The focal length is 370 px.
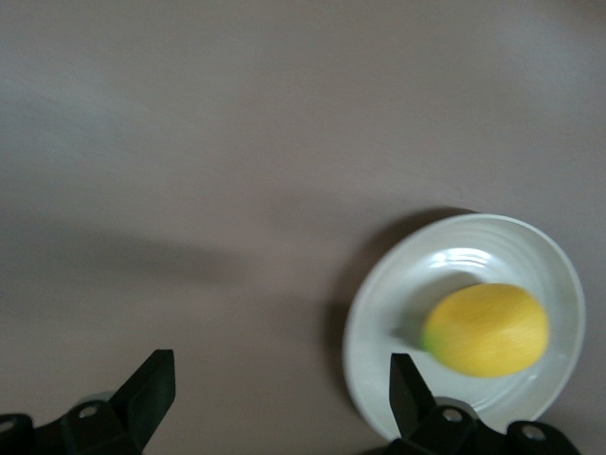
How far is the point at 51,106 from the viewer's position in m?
0.234

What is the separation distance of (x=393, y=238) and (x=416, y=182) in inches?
1.80

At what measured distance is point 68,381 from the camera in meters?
0.265

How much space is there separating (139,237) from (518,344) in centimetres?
26.1

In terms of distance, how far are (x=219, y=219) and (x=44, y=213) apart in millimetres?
115

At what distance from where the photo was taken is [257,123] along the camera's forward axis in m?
0.255

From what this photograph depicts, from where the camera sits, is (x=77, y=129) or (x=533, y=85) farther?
(x=533, y=85)

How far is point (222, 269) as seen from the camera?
268mm

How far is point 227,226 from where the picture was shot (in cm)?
26.3

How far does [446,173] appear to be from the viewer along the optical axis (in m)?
0.281

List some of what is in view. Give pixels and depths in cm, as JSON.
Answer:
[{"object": "lemon", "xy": [488, 328], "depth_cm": 23.3}]

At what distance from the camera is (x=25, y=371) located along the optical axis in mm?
259

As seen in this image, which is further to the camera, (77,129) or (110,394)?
(110,394)

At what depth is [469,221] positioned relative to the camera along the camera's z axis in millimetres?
265

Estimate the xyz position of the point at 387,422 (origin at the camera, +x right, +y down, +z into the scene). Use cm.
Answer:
(6.4, 14.8, 28.3)

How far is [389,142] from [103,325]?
0.246 metres

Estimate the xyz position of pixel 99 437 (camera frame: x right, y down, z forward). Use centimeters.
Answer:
(-5.5, 5.5, 9.7)
